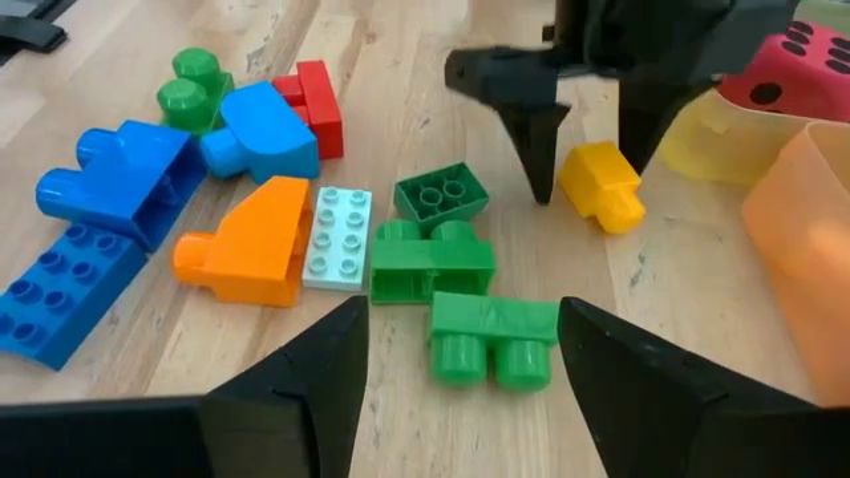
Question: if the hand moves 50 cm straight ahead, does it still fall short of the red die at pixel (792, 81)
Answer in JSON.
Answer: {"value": false}

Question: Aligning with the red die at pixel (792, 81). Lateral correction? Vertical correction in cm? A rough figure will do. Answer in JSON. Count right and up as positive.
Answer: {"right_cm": 23, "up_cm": 6}

